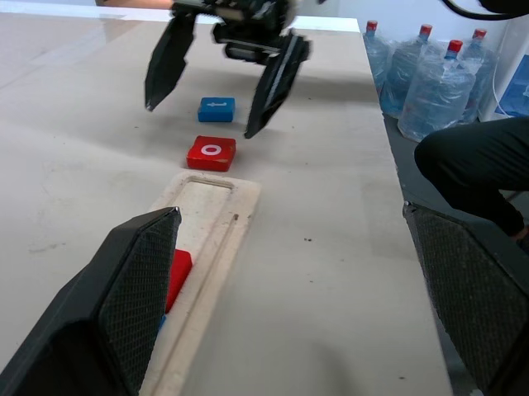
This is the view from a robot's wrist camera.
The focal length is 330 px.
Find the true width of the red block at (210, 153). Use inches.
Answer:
1.3
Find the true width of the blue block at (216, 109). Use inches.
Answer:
1.2
